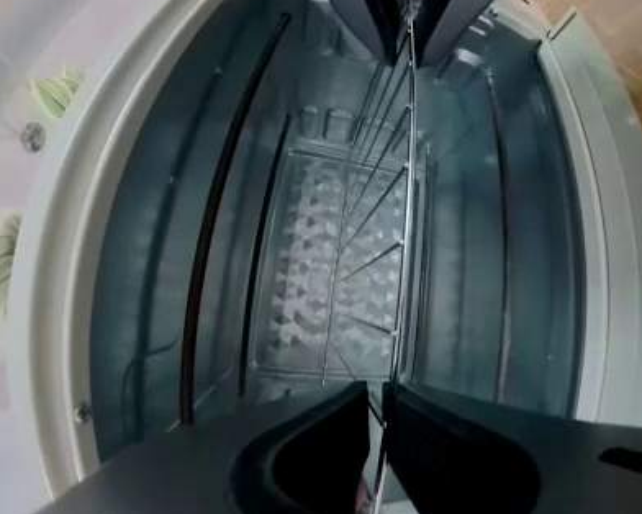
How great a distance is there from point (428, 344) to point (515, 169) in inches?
8.39

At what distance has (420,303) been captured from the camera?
0.295 metres

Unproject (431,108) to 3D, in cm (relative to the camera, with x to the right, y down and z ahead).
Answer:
(11.5, -16.7, 23.1)

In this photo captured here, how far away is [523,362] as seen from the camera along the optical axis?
0.127m

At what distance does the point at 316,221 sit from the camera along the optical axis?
0.323 m

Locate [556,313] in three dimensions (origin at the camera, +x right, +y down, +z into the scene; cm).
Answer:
(14.2, 3.5, 10.7)

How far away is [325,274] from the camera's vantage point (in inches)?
12.41

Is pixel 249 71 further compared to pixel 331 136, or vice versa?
pixel 331 136

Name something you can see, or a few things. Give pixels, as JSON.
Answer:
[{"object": "wire rack", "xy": [398, 197]}]

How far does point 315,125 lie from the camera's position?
0.294m

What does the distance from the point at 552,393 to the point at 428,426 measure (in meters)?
0.114

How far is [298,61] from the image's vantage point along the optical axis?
19.7 cm

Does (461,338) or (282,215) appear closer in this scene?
(461,338)

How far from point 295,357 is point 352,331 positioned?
7.9 cm

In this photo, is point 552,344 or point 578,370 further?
point 552,344

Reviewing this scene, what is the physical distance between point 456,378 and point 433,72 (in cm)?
29.7

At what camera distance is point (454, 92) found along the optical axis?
195 millimetres

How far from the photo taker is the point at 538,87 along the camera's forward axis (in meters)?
0.118
